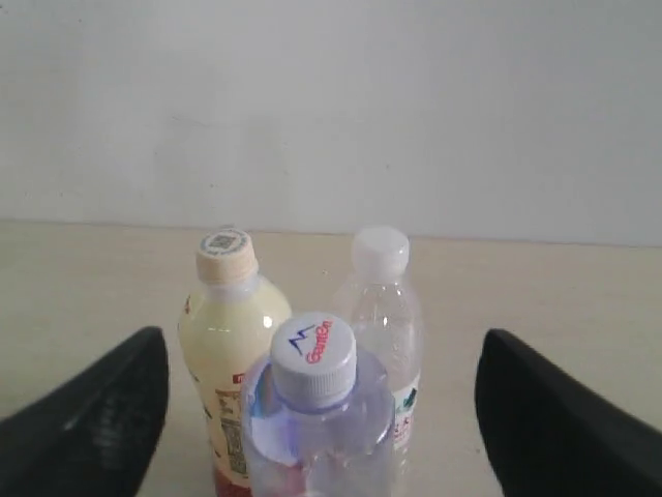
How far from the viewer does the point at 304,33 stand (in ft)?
1.739

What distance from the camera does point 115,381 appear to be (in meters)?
0.091

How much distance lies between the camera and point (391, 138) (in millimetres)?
585

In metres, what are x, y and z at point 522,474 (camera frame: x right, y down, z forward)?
(0.037, 0.048, 0.099)

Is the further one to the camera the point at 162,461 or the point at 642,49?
the point at 642,49

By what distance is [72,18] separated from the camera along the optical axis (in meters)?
0.546

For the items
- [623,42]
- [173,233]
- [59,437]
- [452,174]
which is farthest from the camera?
[173,233]

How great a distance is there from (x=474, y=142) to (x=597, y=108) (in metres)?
0.127

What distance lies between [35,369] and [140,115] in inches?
11.56

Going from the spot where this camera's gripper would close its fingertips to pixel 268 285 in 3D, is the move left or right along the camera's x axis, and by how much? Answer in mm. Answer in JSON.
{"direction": "left", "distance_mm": 34}

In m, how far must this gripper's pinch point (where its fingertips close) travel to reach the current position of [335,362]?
0.060

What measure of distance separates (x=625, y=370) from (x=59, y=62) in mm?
657

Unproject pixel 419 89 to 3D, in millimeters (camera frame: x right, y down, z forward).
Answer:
(97, -148, 550)

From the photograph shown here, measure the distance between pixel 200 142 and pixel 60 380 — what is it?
295 mm

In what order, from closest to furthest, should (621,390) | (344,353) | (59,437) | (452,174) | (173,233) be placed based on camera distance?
(59,437) → (344,353) → (621,390) → (452,174) → (173,233)

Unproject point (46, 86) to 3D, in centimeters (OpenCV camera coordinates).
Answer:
(-32.6, -16.2, 59.2)

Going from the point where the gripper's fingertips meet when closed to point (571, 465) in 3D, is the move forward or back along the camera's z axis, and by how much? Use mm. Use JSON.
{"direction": "back", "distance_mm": 39}

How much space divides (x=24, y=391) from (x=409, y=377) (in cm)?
36.0

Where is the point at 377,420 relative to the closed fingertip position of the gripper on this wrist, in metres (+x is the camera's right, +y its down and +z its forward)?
(0.018, 0.039, 0.067)

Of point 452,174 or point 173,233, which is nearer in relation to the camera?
point 452,174

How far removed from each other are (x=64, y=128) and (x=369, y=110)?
36.8 cm

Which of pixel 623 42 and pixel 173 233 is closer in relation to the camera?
pixel 623 42

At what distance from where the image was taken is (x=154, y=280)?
59.4cm

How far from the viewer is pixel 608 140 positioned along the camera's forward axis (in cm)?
55.9

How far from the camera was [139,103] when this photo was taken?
59.2cm

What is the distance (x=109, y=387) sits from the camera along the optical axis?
8.9 centimetres

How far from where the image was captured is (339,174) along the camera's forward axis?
61.8 centimetres
